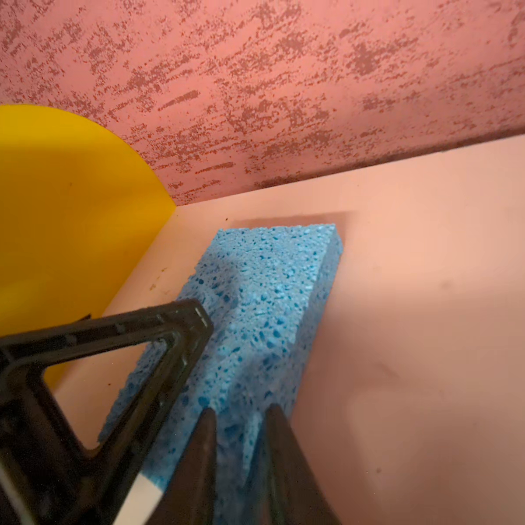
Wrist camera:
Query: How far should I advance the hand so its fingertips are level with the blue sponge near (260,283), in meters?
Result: 0.051 m.
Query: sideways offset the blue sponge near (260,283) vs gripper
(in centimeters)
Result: 1.3 cm to the right.
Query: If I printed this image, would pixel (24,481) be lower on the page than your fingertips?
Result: Yes.
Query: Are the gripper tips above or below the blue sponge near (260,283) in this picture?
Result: Below.
